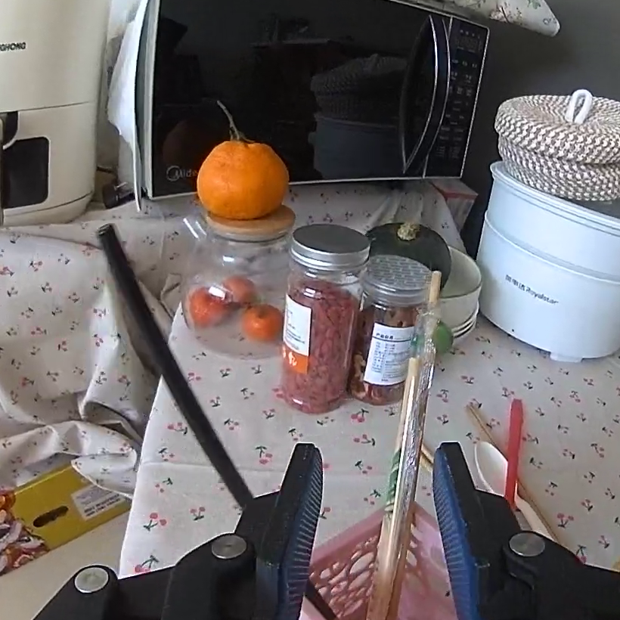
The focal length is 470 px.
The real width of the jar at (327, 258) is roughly 5.5cm.
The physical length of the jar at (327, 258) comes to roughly 15.7cm.
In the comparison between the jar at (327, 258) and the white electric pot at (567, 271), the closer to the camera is the jar.
